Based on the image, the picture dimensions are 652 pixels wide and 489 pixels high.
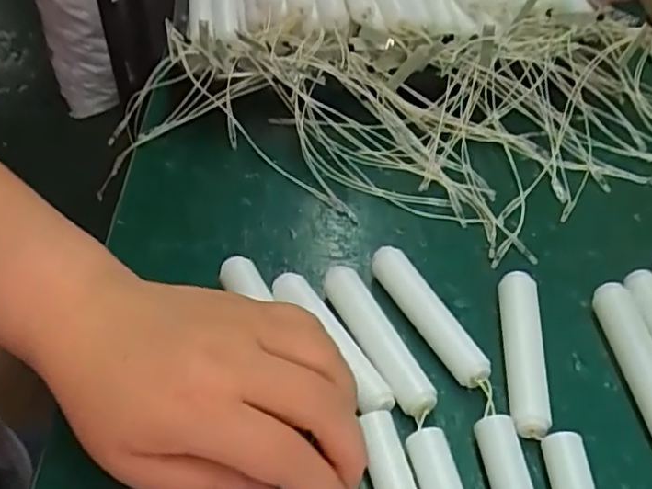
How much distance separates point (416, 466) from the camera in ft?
0.875

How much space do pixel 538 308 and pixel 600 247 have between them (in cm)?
6.9

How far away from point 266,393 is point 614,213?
0.275 m

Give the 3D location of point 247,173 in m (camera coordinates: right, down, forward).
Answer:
(-0.053, -0.049, 0.436)

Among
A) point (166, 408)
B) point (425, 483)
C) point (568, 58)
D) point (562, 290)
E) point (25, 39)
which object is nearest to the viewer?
point (166, 408)

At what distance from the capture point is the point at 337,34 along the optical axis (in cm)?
44.4

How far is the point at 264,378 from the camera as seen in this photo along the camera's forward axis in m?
0.243

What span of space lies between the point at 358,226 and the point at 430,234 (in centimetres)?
4.6

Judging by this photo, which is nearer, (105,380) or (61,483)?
(105,380)

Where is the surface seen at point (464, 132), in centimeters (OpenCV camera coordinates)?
(10.1, -8.2, 46.1)

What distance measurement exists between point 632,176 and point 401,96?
17.0 centimetres

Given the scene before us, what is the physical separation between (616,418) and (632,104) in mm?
321

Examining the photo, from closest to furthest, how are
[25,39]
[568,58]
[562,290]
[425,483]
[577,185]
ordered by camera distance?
[425,483] < [562,290] < [577,185] < [568,58] < [25,39]

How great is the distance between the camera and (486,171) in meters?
0.436

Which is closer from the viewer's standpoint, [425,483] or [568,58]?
[425,483]

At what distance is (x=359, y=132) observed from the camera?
0.440m

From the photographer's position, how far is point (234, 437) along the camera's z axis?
23.6 cm

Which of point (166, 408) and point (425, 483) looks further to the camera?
point (425, 483)

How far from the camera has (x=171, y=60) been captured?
458 millimetres

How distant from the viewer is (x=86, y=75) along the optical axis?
206.2 cm

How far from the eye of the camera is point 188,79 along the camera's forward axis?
0.452m

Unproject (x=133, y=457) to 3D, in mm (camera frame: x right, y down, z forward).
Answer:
(-72, 80, 242)

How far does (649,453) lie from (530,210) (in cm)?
17.1
